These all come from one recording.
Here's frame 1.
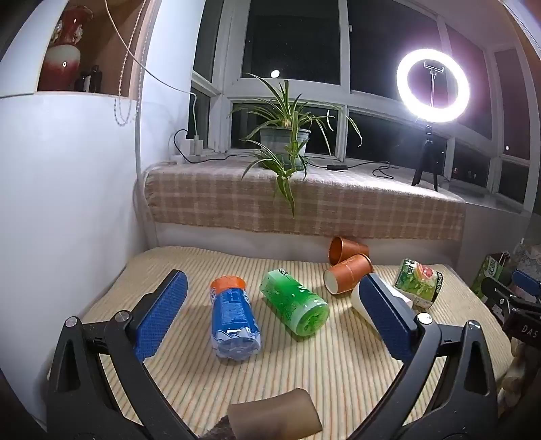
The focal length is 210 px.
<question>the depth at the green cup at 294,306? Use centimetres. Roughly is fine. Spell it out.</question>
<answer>Twenty-seven centimetres.</answer>
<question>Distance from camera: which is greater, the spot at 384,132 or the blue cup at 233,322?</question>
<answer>The spot at 384,132.</answer>
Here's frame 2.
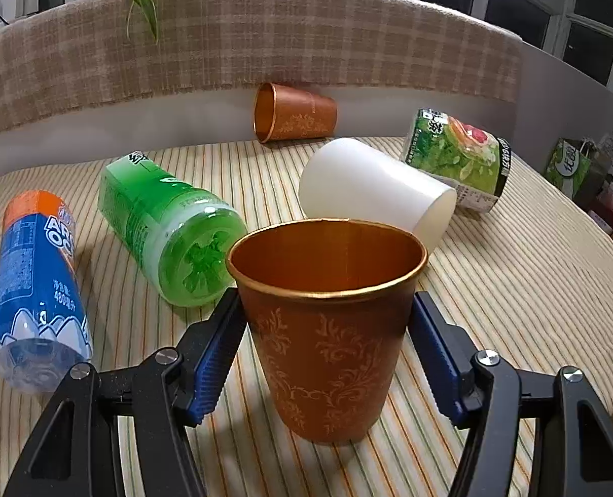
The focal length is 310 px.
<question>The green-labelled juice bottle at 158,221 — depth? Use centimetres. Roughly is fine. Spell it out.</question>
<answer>Fifteen centimetres.</answer>
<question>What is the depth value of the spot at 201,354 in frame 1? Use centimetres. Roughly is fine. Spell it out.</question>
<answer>Twenty-three centimetres.</answer>
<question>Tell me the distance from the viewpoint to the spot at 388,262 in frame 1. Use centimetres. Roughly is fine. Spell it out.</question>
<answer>Fifty-one centimetres.</answer>
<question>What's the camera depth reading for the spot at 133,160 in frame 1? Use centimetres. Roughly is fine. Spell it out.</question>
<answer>Forty-four centimetres.</answer>
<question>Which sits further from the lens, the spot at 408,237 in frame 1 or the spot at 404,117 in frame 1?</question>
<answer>The spot at 404,117 in frame 1.</answer>
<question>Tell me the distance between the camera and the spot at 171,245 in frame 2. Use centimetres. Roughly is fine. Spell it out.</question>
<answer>Fourteen centimetres.</answer>
